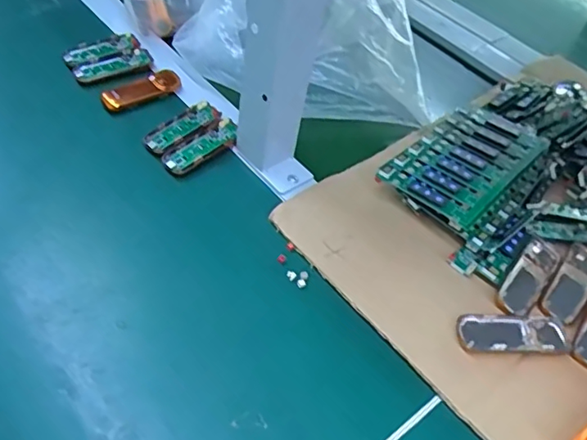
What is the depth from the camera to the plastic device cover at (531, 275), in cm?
43.3
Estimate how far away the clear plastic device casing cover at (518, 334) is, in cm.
40.4
